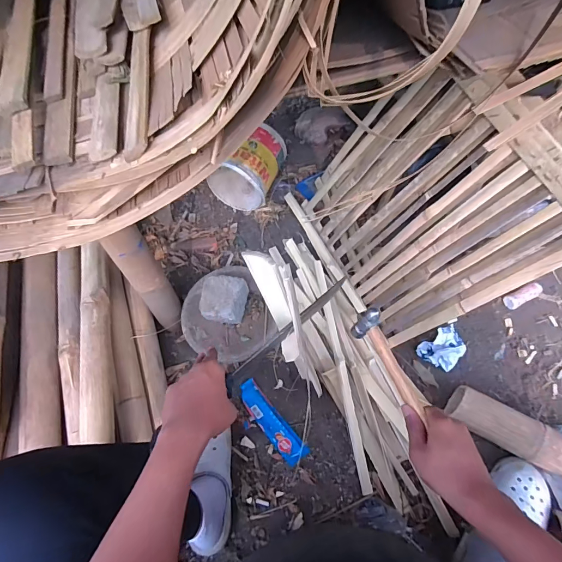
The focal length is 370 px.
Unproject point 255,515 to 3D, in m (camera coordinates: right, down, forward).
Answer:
(-0.052, 0.487, 0.756)

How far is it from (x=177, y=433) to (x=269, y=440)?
47.3cm

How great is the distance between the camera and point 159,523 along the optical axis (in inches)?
12.93

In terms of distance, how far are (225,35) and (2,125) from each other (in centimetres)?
23.4

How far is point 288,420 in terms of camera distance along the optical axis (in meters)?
0.832

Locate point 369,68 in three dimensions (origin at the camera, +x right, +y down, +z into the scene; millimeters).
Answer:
(102, -247, 429)

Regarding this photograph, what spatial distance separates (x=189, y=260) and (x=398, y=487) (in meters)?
0.756

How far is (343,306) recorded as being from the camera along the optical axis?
893mm

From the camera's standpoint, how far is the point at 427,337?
88.4 cm

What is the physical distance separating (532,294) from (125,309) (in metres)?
0.999

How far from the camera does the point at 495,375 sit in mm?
847

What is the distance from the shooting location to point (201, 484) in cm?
71.3

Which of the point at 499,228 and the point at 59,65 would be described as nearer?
the point at 59,65

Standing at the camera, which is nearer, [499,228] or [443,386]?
[499,228]

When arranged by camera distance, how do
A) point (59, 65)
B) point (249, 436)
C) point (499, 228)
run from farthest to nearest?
1. point (249, 436)
2. point (499, 228)
3. point (59, 65)

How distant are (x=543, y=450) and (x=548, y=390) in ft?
0.549

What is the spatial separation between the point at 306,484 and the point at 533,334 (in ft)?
2.079

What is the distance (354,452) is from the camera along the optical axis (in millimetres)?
797

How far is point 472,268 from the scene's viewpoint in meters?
0.698

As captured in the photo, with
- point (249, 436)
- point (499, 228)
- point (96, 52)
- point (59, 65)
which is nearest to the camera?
point (96, 52)

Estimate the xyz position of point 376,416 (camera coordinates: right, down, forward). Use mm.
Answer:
(210, 299, 808)

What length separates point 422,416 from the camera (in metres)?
0.478

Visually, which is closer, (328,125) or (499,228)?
(499,228)
